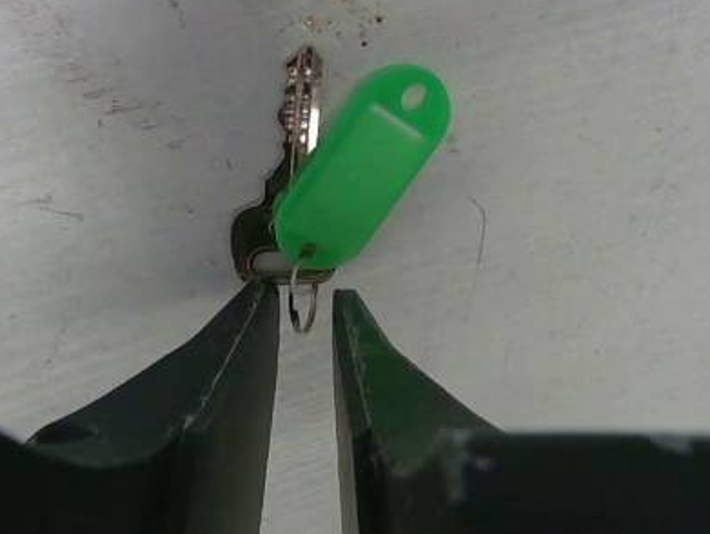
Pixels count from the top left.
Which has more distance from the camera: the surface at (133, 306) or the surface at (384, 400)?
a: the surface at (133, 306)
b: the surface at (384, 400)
a
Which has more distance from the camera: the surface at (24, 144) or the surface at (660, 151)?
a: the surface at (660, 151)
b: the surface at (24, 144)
a
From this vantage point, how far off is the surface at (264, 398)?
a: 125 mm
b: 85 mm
a
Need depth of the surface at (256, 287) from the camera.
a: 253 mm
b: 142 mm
b
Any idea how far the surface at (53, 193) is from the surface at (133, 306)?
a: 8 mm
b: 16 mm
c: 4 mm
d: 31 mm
d
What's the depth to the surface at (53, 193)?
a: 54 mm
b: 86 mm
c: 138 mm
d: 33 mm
c
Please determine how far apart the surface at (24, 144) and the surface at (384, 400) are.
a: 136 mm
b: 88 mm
b
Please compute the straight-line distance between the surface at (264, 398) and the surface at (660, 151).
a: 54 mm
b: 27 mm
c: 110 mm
c
